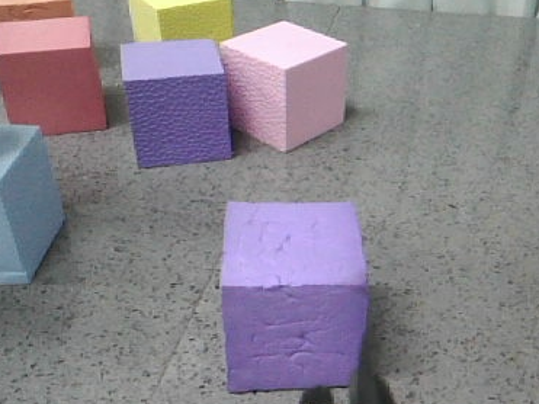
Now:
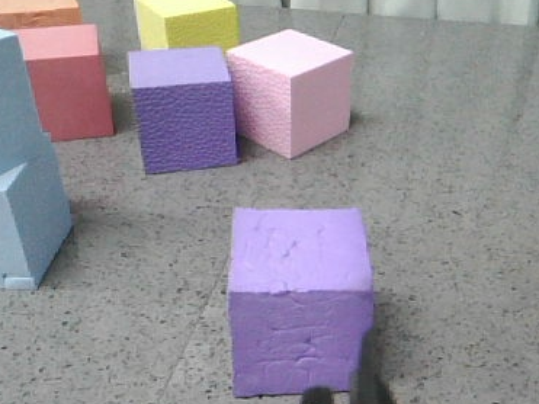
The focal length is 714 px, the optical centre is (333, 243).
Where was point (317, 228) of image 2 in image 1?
[311, 222]
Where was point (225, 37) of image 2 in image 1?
[219, 29]
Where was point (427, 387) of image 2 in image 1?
[423, 382]
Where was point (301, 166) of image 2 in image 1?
[296, 159]
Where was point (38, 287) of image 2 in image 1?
[31, 281]
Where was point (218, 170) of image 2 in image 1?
[212, 164]
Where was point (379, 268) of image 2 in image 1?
[375, 262]
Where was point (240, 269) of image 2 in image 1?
[233, 263]
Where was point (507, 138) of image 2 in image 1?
[504, 131]
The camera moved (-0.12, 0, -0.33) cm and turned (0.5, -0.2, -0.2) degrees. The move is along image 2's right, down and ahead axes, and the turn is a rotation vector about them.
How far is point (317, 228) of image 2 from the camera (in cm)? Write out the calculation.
In image 1: (311, 222)
Lens distortion: small
With the camera's turn undone = (311, 222) rotated by (-0.5, 0.2, 0.2) degrees = (314, 228)
Shift in x = 314 - 317 = -3 px, too small to triangulate
Depth: about 31.4 cm
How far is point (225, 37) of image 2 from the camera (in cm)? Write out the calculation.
In image 1: (219, 29)
Lens distortion: small
With the camera's turn undone = (219, 29) rotated by (-0.5, 0.2, 0.2) degrees = (223, 35)
Shift in x = 223 - 225 = -2 px, too small to triangulate
Depth: about 56.2 cm
